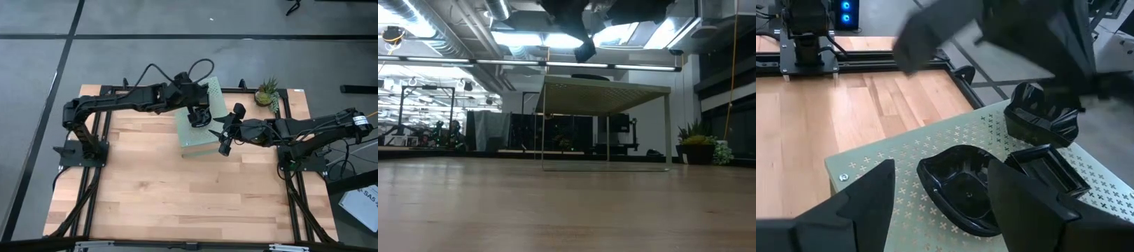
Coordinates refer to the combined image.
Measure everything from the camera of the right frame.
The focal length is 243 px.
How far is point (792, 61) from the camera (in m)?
0.552
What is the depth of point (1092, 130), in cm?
218.1
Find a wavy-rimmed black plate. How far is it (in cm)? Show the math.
Location: (965, 186)
Edge pixels: (954, 146), (960, 228)
Size in pixels = √((960 − 954)² + (228 − 146)²) = 82 px
Actual size ≈ 8.1 cm
Distance = focal length × actual size / size in pixels = 243 × 8.1 / 82 = 24.0 cm
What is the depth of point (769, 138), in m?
0.428
